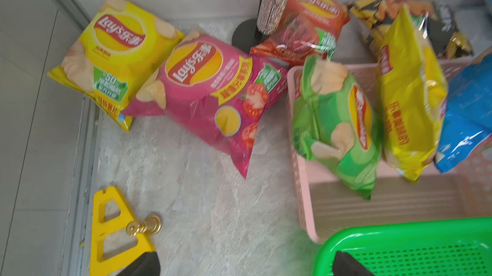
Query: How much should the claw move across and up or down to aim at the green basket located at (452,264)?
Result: 0.336 metres right and 0.210 metres down.
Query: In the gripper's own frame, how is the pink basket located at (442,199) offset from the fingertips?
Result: 0.354 metres right, 0.142 metres down and 0.204 metres forward.
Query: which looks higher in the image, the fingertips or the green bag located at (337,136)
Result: The green bag located at (337,136).
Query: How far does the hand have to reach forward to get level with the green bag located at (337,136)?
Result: 0.137 metres.
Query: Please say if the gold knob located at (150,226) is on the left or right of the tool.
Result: Left.
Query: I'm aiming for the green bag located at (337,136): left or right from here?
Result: Right.
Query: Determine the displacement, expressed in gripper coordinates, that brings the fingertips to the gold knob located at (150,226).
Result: 0.156 metres left, 0.150 metres down and 0.155 metres forward.
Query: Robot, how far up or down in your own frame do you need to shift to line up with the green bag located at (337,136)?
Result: 0.003 metres up.
